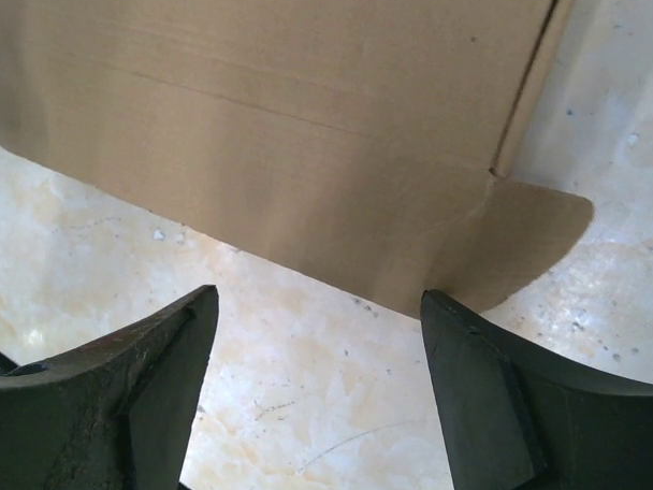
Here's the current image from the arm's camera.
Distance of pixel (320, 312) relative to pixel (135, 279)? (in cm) ~13.3 cm
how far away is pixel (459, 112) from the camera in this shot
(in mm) I'd say 133 mm.
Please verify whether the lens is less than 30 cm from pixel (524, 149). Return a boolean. true
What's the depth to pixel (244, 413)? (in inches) I'd say 10.4 in.
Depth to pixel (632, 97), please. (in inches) Estimated at 6.7 in.
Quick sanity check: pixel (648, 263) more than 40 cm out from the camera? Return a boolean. false
